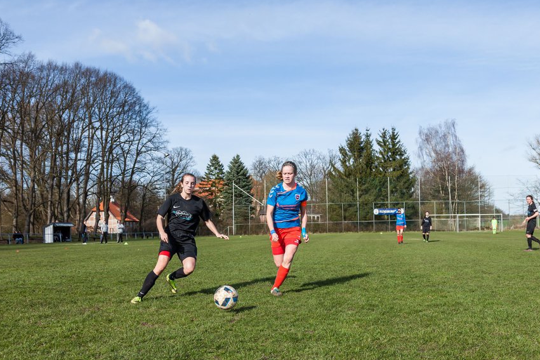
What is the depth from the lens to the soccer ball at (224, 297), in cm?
662.9
